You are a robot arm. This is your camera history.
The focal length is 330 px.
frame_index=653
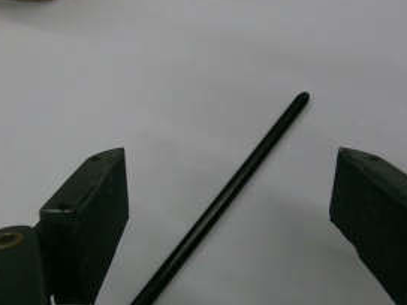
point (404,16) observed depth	168 mm
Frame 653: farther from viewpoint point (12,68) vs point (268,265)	point (12,68)
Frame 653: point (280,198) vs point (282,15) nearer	point (280,198)
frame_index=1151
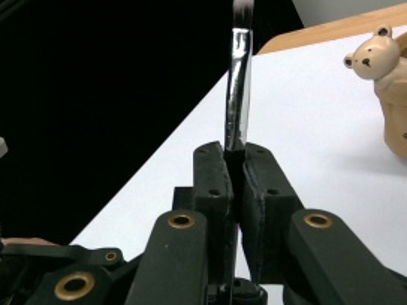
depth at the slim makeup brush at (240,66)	91 mm
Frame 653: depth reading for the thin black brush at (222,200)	124 mm
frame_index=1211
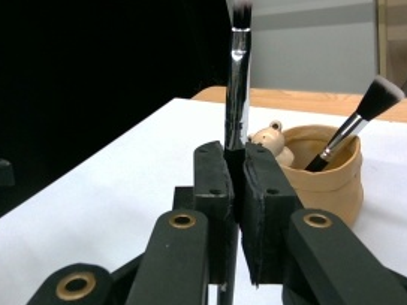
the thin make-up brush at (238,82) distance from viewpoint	92 mm
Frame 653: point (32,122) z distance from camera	147 mm
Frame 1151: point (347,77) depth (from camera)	368 mm
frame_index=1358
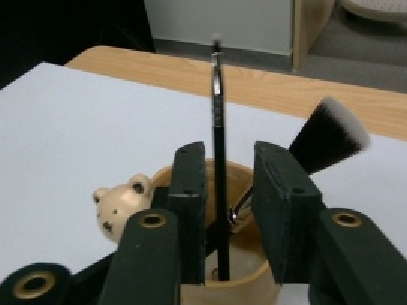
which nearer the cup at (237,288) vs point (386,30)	the cup at (237,288)
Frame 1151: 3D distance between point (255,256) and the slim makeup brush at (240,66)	52 mm
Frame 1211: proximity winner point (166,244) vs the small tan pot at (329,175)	point (166,244)
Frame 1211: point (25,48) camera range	1119 mm
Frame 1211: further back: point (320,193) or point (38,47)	point (38,47)
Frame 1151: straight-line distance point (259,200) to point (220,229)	12 mm
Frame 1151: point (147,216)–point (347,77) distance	289 mm
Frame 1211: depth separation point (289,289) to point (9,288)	272 mm
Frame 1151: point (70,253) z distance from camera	140 mm
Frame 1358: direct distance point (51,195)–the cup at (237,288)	214 mm
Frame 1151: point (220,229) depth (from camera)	81 mm
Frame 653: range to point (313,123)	141 mm
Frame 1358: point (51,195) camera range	284 mm
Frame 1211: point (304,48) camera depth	1527 mm
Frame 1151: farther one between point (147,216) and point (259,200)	point (147,216)
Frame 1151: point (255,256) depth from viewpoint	84 mm
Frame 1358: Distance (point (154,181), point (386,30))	1805 mm
